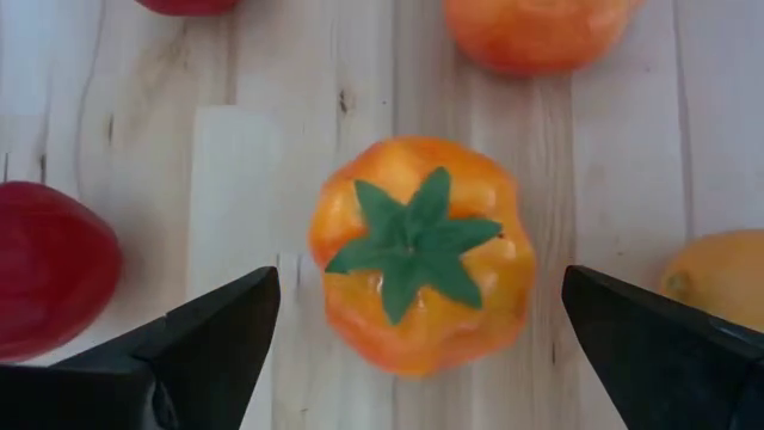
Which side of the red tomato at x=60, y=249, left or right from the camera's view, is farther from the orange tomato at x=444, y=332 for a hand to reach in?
left
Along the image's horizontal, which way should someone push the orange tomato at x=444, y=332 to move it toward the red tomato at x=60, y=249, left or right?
left
